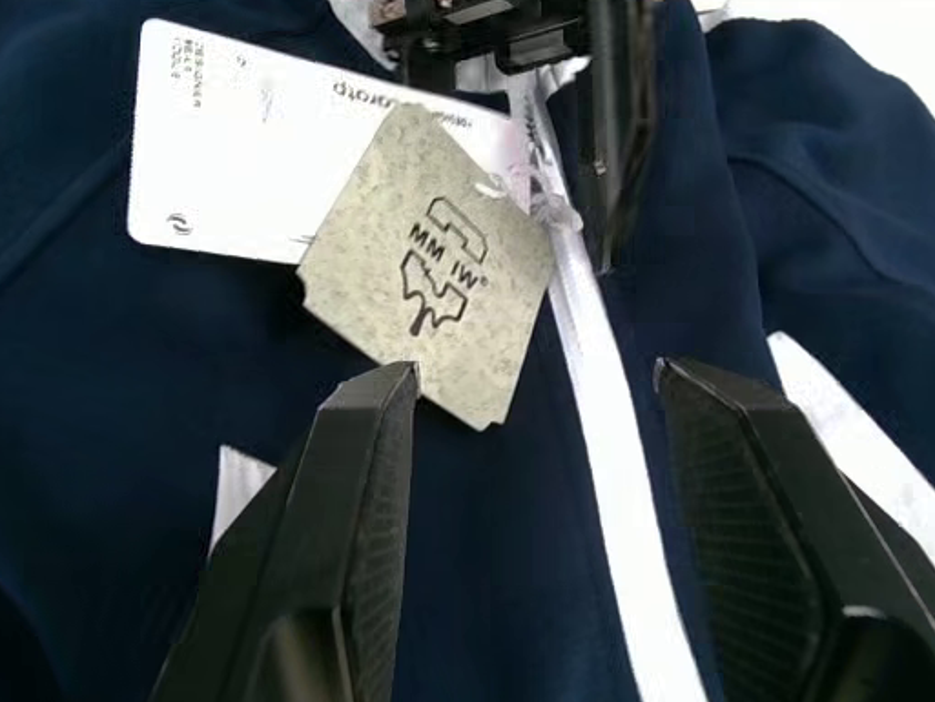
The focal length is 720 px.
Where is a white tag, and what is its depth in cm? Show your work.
Position in the image: (427, 268)
Edge pixels: (341, 193), (533, 328)
Size in the image = √((533 - 341)² + (328 - 193)²) = 235 px
Real size ≈ 5.9 cm
Distance = focal length · real size / size in the image = 720 · 5.9 / 235 = 18.1 cm
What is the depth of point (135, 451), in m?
0.14
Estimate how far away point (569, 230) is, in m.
0.20
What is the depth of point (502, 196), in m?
0.20
